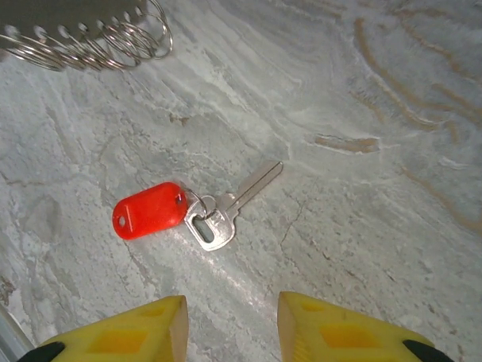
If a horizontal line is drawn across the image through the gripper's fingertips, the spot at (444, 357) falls below it.
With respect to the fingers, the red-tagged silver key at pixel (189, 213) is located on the left.
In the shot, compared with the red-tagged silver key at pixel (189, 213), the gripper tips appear lower.
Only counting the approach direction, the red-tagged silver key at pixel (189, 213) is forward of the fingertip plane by 6 cm.
